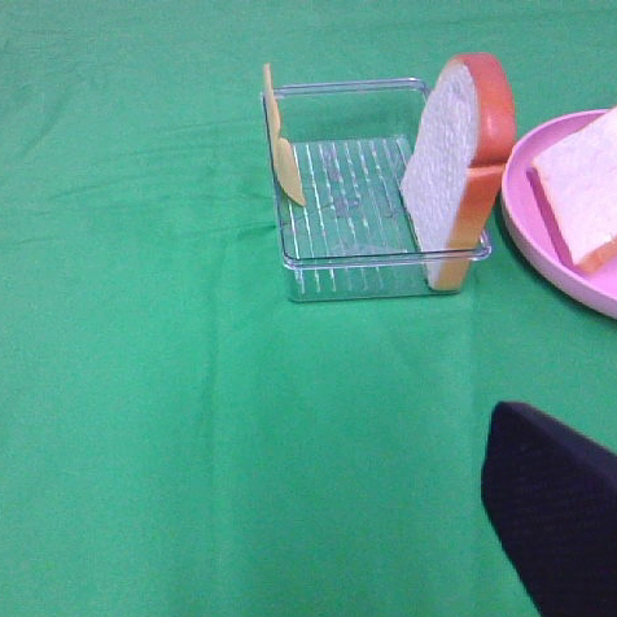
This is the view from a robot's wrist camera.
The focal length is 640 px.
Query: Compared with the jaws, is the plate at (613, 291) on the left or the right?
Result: Right for the plate at (613, 291).
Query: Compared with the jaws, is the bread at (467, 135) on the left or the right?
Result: Right for the bread at (467, 135).
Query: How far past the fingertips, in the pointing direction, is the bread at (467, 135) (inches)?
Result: Still 10.6 inches.
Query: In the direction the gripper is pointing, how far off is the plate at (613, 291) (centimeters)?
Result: About 29.8 centimeters along the axis.
